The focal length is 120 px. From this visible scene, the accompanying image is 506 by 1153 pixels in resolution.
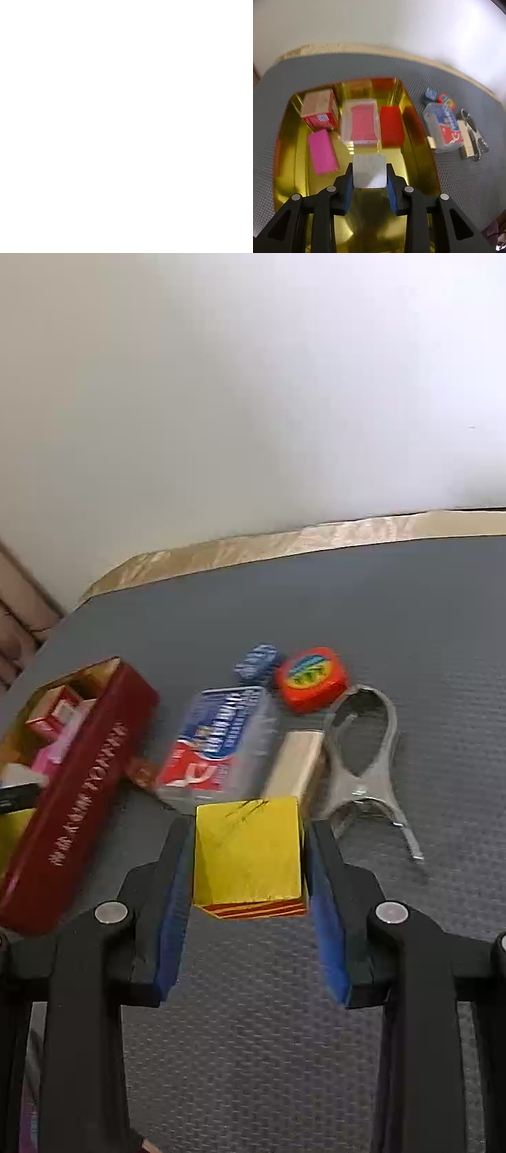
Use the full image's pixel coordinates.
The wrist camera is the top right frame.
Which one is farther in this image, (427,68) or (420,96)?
(427,68)

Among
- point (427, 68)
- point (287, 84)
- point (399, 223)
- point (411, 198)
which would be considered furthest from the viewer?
point (427, 68)

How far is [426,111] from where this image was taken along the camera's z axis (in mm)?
226

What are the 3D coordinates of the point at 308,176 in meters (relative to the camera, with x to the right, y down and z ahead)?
(-0.101, 0.070, 0.139)

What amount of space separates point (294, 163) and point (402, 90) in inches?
7.57

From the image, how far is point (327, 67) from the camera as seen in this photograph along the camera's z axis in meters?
0.279

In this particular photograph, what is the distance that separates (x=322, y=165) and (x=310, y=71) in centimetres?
26.8

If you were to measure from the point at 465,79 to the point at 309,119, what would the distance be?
590 millimetres

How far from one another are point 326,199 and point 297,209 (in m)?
0.021

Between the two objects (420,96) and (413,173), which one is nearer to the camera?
(413,173)

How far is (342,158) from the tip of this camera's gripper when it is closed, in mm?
54

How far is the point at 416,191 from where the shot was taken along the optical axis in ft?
0.237

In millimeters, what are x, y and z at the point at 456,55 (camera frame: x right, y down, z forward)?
(341, -314, 375)

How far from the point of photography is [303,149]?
6.04 inches

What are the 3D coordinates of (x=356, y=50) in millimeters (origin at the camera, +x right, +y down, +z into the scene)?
(-71, -264, 346)

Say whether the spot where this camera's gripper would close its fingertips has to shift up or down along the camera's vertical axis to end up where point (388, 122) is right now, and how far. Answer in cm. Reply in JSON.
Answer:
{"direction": "up", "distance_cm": 4.8}

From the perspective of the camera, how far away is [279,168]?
0.314 feet

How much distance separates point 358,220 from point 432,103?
23.4cm

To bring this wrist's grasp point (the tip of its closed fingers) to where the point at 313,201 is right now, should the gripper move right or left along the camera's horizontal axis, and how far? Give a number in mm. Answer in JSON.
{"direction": "left", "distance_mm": 33}

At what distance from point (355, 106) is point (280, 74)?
29.7 centimetres

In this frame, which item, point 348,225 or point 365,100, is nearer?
point 348,225

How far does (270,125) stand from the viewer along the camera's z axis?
0.170 m

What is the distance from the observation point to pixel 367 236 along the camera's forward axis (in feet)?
0.367

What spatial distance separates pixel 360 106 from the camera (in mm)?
186

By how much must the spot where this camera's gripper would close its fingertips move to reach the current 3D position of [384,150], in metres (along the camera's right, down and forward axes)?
(0.018, -0.007, 0.050)

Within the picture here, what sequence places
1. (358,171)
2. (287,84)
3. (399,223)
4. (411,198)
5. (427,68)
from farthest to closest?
(427,68)
(287,84)
(399,223)
(358,171)
(411,198)

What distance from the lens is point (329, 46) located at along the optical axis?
1.112ft
